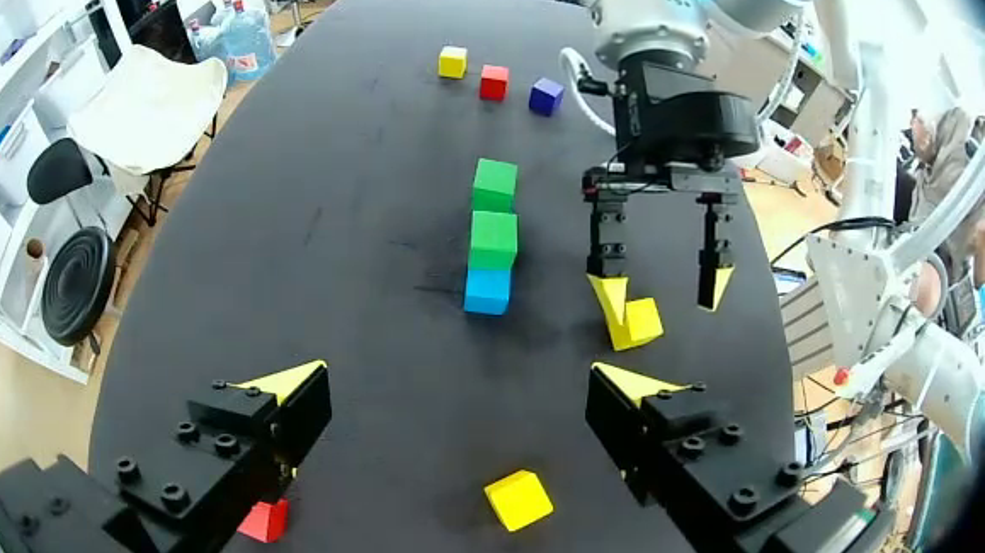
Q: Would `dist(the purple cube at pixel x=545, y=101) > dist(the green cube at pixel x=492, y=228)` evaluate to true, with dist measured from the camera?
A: yes
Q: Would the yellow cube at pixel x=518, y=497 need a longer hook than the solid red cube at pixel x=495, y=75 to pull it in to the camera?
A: no
